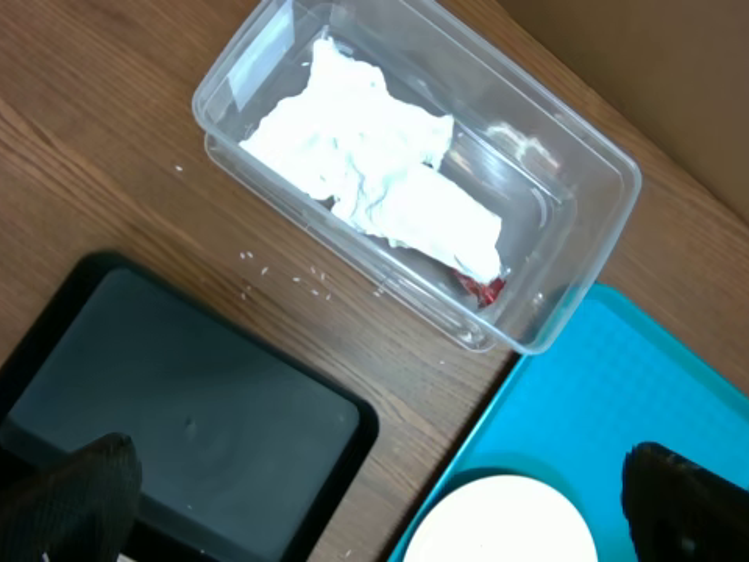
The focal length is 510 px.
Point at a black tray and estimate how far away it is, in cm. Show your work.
Location: (130, 364)
Opposite edges: (17, 348), (320, 530)
Span in pixels = sqrt((320 - 17)**2 + (530 - 348)**2) = 353 px
Real span ~ 28.2 cm
Distance = focal length * real span / span in pixels = 510 * 28.2 / 353 = 40.7 cm
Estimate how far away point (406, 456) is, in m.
0.457
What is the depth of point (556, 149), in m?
0.444
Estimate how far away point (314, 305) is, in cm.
45.1
